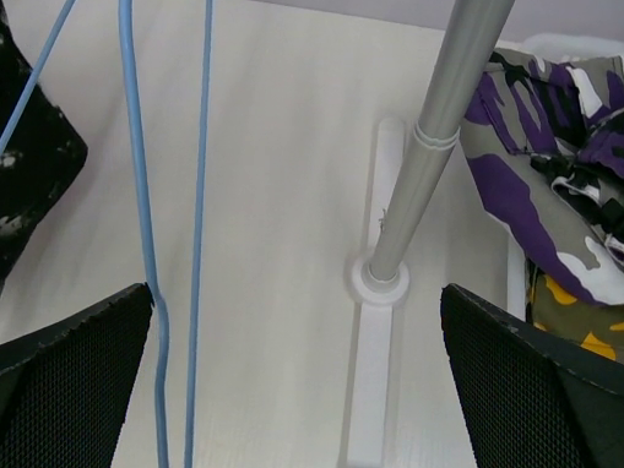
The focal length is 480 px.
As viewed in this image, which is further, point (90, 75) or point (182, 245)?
point (90, 75)

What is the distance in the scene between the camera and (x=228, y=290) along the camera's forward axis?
0.471 meters

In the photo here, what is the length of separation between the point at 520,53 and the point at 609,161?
0.133 m

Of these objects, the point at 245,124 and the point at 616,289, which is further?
the point at 245,124

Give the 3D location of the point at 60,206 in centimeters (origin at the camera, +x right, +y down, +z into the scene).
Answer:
(-26.4, -2.9, 49.8)

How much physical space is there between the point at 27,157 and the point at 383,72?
0.403 metres

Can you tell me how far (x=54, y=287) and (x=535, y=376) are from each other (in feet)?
1.562

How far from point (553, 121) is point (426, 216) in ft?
0.495

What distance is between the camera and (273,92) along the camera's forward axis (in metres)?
0.568

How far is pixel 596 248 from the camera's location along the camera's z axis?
1.085 ft

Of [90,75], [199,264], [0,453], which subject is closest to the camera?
[0,453]

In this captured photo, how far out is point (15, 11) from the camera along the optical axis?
602mm

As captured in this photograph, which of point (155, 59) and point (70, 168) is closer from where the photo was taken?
point (70, 168)

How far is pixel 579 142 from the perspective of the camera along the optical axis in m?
0.434

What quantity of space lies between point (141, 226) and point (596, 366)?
18.03 inches

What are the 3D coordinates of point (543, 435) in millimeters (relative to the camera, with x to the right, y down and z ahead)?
(42, 37, 88)

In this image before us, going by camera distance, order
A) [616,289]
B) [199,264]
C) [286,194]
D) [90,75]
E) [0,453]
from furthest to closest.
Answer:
[90,75] > [286,194] > [199,264] > [616,289] > [0,453]

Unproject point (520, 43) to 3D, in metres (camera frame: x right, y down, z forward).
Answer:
(0.269, -0.246, 0.616)

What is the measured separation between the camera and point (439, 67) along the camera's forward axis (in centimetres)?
20.1

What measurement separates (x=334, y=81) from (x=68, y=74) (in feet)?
1.051

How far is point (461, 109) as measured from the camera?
216mm

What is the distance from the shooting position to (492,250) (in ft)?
1.637

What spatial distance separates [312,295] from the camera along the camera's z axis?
472 millimetres
